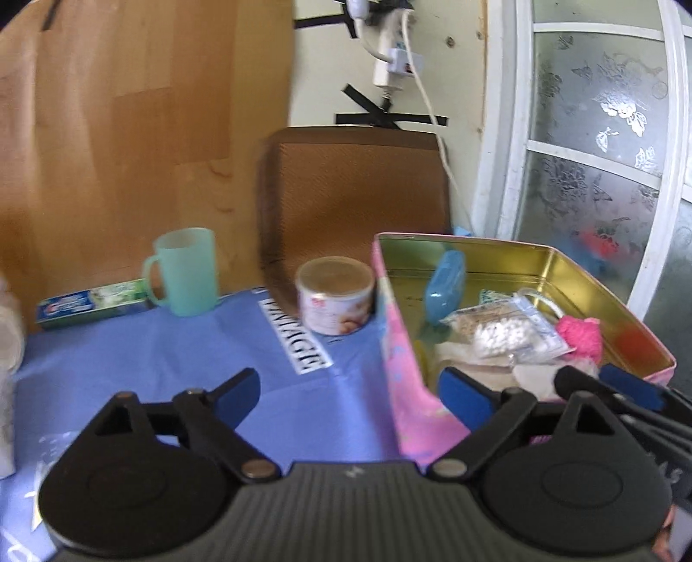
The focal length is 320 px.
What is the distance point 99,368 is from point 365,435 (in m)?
0.297

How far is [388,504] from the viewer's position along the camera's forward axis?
1.84 inches

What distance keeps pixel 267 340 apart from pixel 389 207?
1.059 feet

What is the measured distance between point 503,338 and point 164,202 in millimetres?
472

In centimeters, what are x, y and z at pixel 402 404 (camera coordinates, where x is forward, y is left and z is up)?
(22.3, -3.5, -7.8)

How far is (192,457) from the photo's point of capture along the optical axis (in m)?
0.056

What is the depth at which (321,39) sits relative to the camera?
38.5 cm

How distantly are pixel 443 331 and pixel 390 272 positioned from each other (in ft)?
0.467

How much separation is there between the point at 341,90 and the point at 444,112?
222mm

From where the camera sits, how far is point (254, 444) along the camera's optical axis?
0.722ft

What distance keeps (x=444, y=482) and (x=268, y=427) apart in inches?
8.35

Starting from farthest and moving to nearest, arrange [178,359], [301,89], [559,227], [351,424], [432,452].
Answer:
[559,227] → [301,89] → [178,359] → [351,424] → [432,452]

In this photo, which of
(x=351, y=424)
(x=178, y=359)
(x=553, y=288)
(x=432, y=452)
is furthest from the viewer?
(x=553, y=288)

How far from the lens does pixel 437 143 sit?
0.537 metres

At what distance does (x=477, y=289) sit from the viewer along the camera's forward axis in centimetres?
45.1

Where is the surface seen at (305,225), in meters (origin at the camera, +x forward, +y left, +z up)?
(0.486, 0.074, 0.111)

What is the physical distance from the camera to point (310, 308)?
1.132ft

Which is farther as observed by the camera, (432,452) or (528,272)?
(528,272)

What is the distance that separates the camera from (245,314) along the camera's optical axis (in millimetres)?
391

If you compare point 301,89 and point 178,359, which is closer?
point 178,359

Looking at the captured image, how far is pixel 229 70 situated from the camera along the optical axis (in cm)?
35.0

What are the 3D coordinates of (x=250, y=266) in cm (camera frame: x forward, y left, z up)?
(49.3, 16.5, 4.9)

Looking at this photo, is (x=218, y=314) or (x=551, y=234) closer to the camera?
(x=218, y=314)
